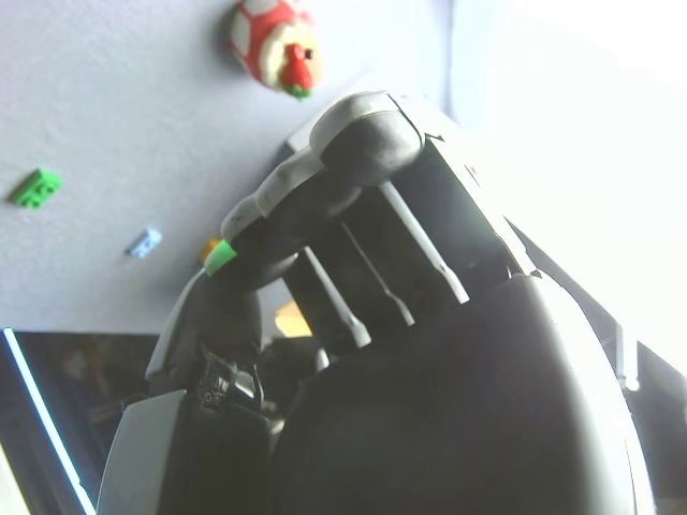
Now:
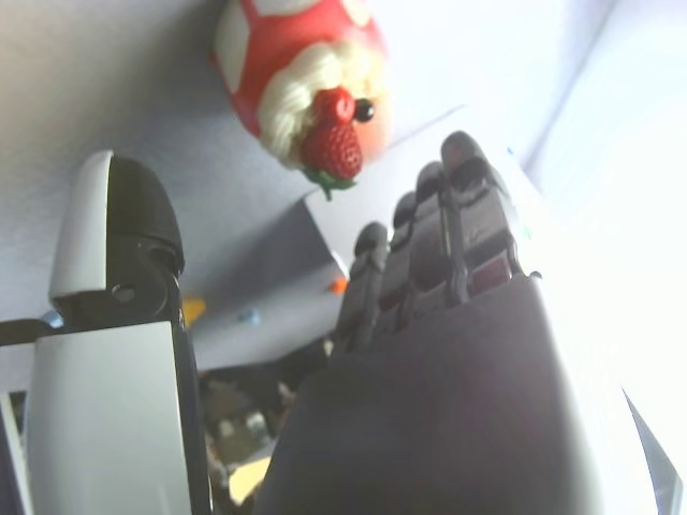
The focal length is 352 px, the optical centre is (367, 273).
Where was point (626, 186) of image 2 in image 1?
[504, 98]
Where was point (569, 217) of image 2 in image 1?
[484, 138]
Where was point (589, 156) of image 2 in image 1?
[478, 85]
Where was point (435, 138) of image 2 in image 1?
[361, 84]
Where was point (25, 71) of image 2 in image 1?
[150, 59]
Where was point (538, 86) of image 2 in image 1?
[424, 41]
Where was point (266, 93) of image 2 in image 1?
[262, 50]
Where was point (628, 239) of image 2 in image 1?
[522, 139]
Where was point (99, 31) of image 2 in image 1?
[181, 36]
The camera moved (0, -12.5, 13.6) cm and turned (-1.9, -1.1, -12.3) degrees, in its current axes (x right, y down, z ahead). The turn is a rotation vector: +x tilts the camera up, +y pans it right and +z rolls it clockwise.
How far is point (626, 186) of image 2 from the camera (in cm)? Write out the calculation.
Same point in image 1: (504, 98)
Lens distortion: small
Corrected for the turn = (504, 98) rotated by (1.9, 1.1, 12.3) degrees = (550, 117)
Disparity in x = 550 - 626 = -76 px
Pixels from centre = 550 - 367 = 183 px
Depth = (focal length · move right - pixels from centre · move ahead) / disparity = (352 · 0 - 183 · 13.6) / (-76) = (0 - 2488.8) / (-76) = -2488.8 / (-76) = 32.7 cm
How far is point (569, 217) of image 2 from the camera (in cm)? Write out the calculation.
Same point in image 1: (484, 138)
Lens distortion: small
Corrected for the turn = (484, 138) rotated by (1.9, 1.1, 12.3) degrees = (521, 153)
Disparity in y = 153 - 217 = -64 px
Pixels from centre = 153 - 273 = -120 px
Depth = (focal length · move down - pixels from centre · move ahead) / disparity = (352 · (-12.5) - (-120) · 13.6) / (-64) = (-4400 - (-1632)) / (-64) = -2768 / (-64) = 43.2 cm
